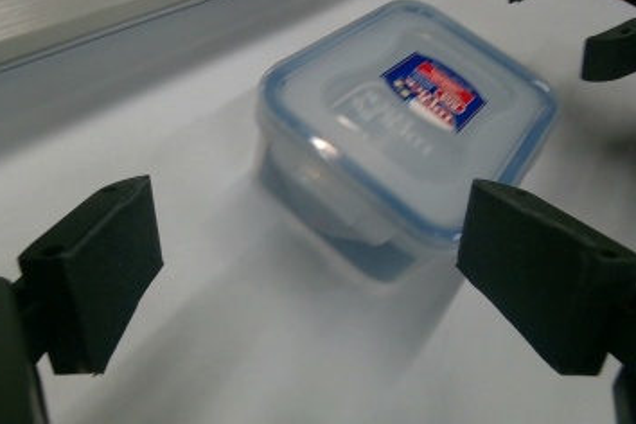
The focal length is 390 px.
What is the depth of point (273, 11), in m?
0.25
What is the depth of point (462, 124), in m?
0.14
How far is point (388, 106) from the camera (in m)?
0.14
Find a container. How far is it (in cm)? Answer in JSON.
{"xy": [403, 114], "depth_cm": 14.0}
